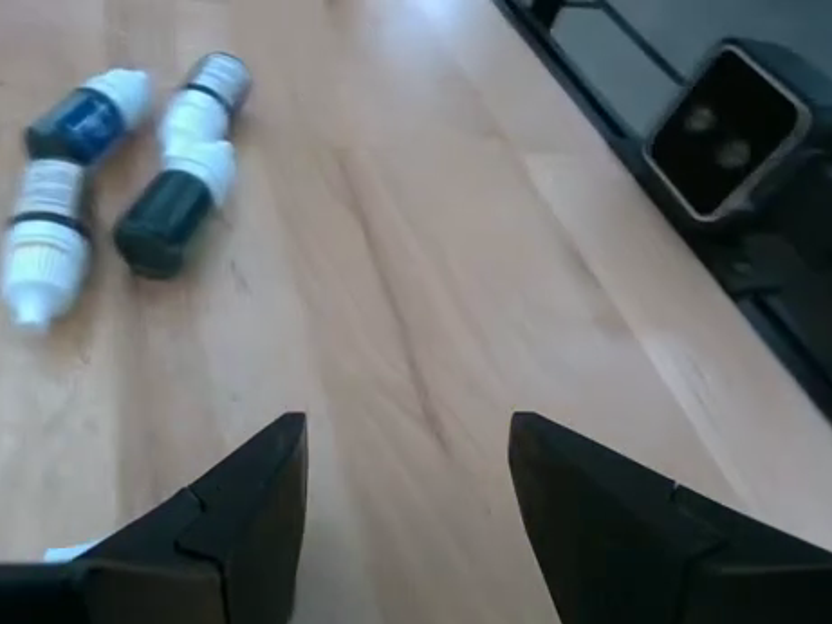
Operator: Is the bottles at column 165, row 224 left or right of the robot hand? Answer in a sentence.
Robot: To line up with the bottles at column 165, row 224, the gripper must shift left.
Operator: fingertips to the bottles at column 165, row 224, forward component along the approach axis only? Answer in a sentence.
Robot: Projected onto the approach axis, the distance from the fingertips to the bottles at column 165, row 224 comes to 0.039 metres.
